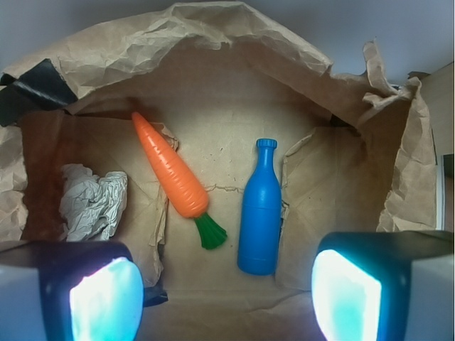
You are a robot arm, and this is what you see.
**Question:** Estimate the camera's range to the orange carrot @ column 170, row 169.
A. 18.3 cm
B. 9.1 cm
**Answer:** A

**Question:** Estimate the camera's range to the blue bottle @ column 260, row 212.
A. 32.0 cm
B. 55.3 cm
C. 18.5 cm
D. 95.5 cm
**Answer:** C

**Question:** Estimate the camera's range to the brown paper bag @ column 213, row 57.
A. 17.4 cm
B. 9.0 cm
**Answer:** A

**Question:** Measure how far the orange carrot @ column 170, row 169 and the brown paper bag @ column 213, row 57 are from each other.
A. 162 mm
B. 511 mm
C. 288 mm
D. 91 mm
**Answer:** D

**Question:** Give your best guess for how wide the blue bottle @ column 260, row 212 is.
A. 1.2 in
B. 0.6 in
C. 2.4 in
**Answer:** A

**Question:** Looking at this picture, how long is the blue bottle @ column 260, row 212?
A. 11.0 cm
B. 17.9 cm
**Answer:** A

